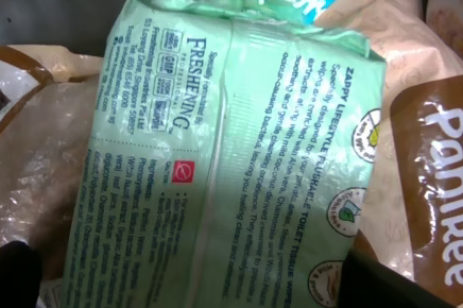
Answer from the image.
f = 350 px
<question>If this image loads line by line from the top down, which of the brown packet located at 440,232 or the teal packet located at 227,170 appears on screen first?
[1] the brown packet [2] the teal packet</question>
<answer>[2]</answer>
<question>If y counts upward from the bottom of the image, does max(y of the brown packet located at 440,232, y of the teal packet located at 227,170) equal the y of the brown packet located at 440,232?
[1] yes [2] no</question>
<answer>[2]</answer>
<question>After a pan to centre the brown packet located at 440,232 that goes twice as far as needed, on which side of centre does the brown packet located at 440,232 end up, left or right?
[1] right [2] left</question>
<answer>[2]</answer>
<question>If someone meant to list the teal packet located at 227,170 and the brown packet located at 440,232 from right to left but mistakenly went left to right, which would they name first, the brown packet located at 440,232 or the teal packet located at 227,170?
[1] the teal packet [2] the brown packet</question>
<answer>[1]</answer>
